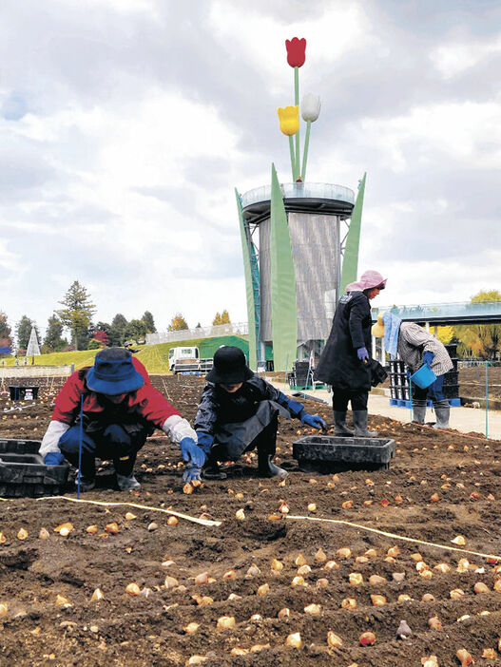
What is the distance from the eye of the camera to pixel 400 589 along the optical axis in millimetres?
2104

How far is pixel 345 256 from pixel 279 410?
31.8 meters

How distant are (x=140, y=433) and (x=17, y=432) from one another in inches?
134

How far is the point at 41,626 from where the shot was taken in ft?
5.89

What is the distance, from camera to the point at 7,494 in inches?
136

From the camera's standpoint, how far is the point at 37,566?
233cm

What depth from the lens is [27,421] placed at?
25.2 ft

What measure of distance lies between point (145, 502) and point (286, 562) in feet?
3.94

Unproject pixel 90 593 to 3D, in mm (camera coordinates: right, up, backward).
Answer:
(-579, -943, -2076)

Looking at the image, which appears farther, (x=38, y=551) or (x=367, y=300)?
(x=367, y=300)

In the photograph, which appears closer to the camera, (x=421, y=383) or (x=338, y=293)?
(x=421, y=383)

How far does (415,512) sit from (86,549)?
1.77m

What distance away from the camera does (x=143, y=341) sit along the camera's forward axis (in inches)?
2630

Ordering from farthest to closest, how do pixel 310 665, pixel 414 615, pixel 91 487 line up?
pixel 91 487 > pixel 414 615 > pixel 310 665

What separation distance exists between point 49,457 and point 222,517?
129cm

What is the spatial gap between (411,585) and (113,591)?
3.60 ft

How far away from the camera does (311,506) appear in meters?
3.17

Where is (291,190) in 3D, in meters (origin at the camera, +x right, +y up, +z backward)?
(2.41, 8.44, -33.78)

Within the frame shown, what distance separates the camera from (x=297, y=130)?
32438 millimetres

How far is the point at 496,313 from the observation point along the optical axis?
35.1 meters

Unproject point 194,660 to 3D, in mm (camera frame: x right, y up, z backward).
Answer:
(-157, -919, -1607)

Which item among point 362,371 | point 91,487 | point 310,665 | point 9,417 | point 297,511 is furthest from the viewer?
point 9,417

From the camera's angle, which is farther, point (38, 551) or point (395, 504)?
point (395, 504)
